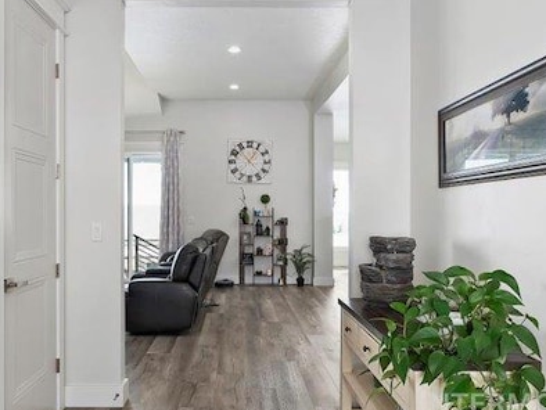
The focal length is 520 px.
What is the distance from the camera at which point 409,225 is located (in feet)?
10.4

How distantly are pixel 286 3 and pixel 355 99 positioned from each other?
72cm

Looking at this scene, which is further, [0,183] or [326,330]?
[326,330]

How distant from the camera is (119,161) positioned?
10.2 feet

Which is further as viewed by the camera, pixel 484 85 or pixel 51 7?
pixel 51 7

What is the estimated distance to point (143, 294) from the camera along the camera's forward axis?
4870 mm

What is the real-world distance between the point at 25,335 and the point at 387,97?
2.40m

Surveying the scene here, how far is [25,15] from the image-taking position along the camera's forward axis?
2.56m

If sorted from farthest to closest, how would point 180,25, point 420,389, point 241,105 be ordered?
point 241,105 > point 180,25 > point 420,389

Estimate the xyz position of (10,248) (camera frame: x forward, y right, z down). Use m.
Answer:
(2.39, -1.24, 0.21)

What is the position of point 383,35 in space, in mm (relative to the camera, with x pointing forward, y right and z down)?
(3154, 653, -1017)

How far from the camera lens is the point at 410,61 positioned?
3.15m

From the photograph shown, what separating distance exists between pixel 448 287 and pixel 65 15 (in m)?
2.64

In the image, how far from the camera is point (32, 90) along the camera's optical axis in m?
2.66

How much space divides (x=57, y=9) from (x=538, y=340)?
2.88 m

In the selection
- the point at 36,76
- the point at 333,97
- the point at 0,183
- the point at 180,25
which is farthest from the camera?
the point at 333,97

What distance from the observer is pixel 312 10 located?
443 centimetres

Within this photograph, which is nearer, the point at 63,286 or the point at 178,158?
the point at 63,286

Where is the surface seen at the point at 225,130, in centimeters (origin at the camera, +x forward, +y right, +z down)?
(825, -77, -118)

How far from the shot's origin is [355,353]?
271cm

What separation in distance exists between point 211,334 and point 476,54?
11.8 feet

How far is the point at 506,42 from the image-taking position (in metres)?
2.09

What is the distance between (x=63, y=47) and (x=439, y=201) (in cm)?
232
